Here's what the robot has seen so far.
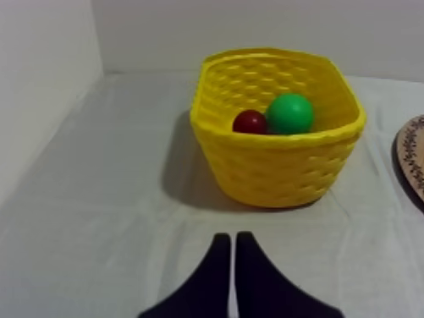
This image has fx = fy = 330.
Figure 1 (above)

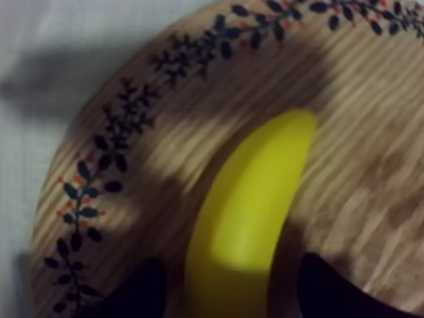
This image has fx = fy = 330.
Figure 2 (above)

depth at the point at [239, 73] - 14.6 cm
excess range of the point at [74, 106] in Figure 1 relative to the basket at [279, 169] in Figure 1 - 28.7 cm
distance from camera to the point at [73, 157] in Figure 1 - 48.0 cm
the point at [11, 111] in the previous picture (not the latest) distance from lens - 41.9 cm
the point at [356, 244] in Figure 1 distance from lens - 31.3 cm
